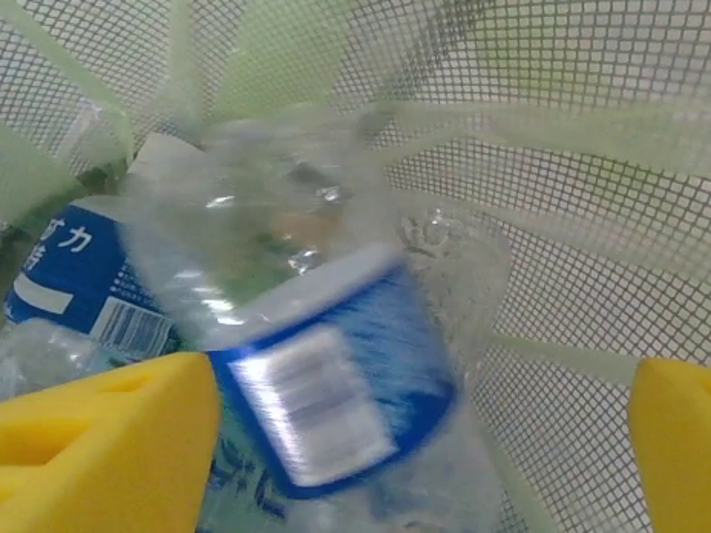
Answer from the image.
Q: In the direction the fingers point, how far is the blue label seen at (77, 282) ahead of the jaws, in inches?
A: 4.1 in.
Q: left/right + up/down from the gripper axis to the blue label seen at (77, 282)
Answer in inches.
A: 5.0 in to the left; 2.4 in down.
